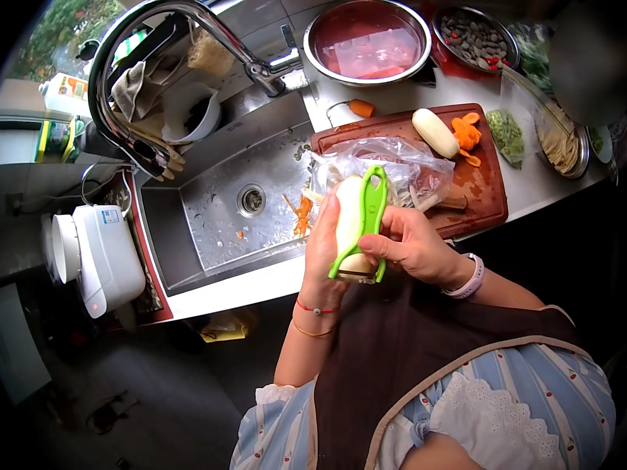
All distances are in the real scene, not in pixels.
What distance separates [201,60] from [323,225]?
1.351ft

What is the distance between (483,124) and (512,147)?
0.090 metres

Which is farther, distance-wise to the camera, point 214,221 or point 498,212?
point 214,221

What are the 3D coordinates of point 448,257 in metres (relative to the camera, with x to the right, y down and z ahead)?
(0.140, 0.024, 0.222)

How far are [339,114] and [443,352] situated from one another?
0.487 metres

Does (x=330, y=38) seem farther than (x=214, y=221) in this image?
No

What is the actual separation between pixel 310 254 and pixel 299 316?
0.087 meters

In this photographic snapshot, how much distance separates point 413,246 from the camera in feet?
0.741

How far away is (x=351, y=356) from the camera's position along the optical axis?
9.54 inches

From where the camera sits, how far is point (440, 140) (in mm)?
381

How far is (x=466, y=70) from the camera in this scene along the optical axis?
1.282 feet

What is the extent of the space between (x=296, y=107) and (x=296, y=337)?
0.575 metres

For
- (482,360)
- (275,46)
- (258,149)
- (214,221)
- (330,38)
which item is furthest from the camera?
(214,221)

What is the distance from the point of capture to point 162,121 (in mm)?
462

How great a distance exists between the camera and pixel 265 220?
77.9cm

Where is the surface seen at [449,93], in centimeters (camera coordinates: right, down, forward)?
(30.0, -32.4, 41.4)

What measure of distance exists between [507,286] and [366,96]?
0.461 meters

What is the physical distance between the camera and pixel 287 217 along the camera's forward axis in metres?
0.763

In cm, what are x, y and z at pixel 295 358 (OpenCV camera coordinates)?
(-2.9, 17.6, 31.3)

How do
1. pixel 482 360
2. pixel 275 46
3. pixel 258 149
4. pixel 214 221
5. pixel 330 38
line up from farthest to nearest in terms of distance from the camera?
pixel 214 221, pixel 258 149, pixel 275 46, pixel 330 38, pixel 482 360

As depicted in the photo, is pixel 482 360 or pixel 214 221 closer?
pixel 482 360

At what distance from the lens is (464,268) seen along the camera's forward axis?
22.7cm

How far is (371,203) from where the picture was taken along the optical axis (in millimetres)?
247
